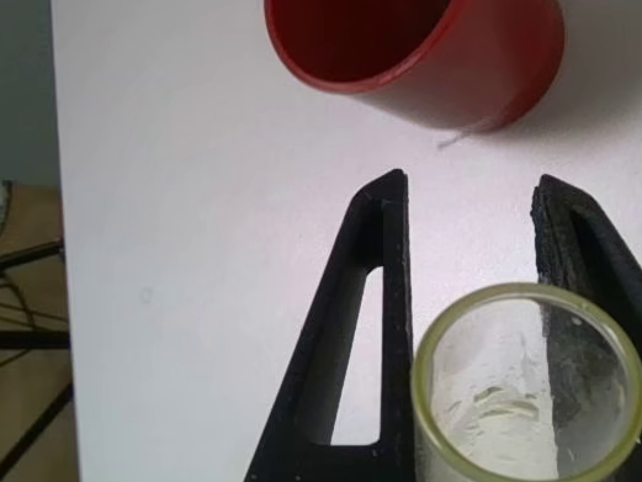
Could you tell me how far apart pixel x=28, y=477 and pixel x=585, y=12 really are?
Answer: It comes to 178.0 centimeters.
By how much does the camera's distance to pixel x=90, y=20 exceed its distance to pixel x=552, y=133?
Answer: by 19.4 centimeters
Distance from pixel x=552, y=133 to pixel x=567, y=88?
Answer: About 1.9 centimeters apart.
